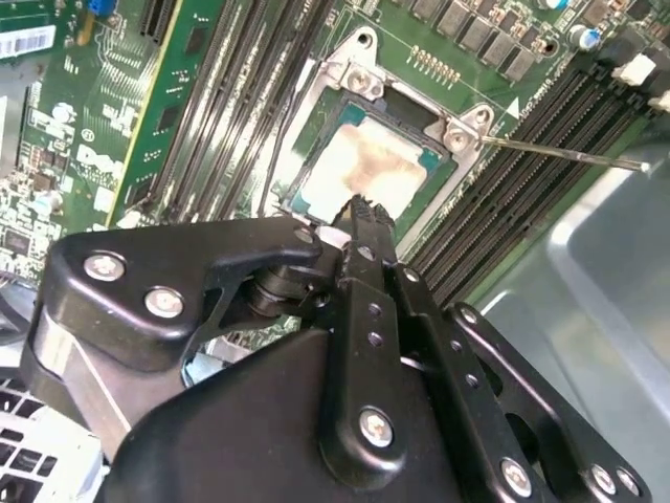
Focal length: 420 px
* **depth order point (543, 66) vs point (472, 267) - farther:** Point (472, 267).
* **depth order point (276, 36) vs point (330, 173) - farther:** Point (330, 173).
* **depth order point (300, 17) vs point (202, 138) - farther:** Point (202, 138).
* **depth at point (335, 105):** 164 mm.
* **d(point (300, 17), point (472, 267)):** 136 mm.
